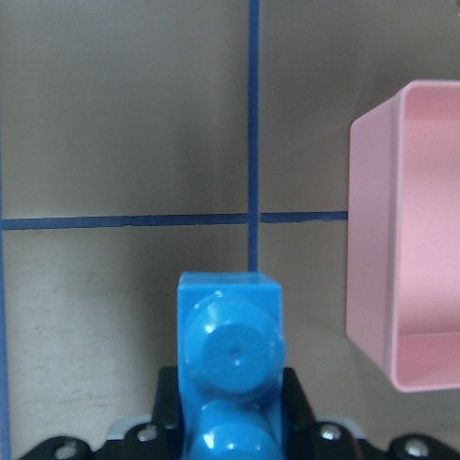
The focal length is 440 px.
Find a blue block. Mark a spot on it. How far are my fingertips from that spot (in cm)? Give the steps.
Where the fingertips would meet: pixel (232, 390), depth ≈ 16.0 cm
Blue block: pixel (230, 311), depth ≈ 13.5 cm
Forward = object depth - fingertip depth = 13.5 - 16.0 = -2.5 cm
Right of the fingertips ≈ -0.2 cm
Down from the fingertips ≈ -3.3 cm
Distance = √(forward² + right² + down²) = √((-2.5)² + (-0.2)² + (-3.3)²) = 4.1 cm
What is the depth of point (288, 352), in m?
0.44
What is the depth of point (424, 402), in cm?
46.7
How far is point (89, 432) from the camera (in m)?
0.42
